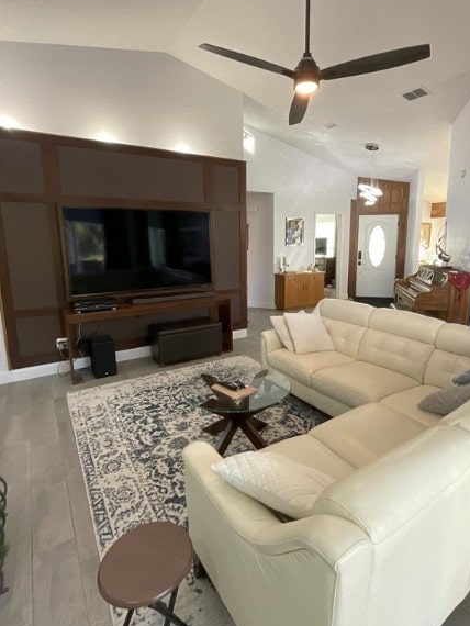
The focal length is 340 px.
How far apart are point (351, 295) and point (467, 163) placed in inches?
187

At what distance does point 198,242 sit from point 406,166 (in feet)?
15.9

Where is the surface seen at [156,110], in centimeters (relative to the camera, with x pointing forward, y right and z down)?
(406, -92, -243)

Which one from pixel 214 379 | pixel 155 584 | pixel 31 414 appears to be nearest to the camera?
pixel 155 584

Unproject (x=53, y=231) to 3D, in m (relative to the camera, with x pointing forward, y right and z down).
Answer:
(3.76, -1.90, -0.88)

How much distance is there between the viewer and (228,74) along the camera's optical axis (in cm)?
408

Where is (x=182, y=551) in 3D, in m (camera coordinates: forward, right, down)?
(1.19, -0.17, 0.79)

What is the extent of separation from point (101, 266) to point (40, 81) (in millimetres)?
1902

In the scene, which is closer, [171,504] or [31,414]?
[171,504]

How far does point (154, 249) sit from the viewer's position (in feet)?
13.9

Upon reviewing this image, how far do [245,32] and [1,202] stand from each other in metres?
2.91

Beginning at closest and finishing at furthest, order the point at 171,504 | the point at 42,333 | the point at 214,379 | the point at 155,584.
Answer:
1. the point at 155,584
2. the point at 171,504
3. the point at 214,379
4. the point at 42,333

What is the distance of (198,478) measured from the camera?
4.42 feet

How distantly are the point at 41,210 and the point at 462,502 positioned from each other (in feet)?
13.5

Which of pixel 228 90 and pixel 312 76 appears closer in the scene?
pixel 312 76

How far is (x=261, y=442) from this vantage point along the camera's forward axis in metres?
2.42

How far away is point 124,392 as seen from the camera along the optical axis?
3.44 meters

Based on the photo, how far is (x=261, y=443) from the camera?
241 cm

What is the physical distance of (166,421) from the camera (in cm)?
289

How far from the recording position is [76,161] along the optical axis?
12.3 ft

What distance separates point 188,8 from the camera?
301 cm

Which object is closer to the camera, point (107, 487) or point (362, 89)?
point (107, 487)

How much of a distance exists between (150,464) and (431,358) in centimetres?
208
